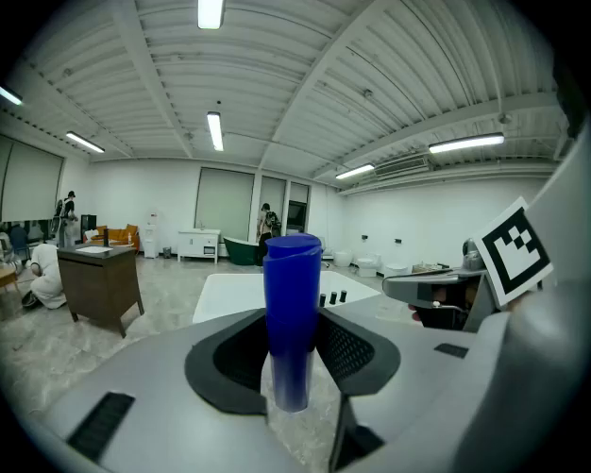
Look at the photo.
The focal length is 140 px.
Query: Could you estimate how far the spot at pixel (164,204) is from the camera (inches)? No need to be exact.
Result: about 116in
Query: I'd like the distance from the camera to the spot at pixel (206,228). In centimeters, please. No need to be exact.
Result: about 357cm
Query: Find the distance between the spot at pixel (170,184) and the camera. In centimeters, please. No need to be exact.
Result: about 296cm
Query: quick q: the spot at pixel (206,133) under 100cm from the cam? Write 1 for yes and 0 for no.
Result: 0
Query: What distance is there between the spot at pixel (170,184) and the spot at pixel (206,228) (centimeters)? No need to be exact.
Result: about 159cm
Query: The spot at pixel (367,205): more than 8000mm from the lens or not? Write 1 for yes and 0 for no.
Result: 0
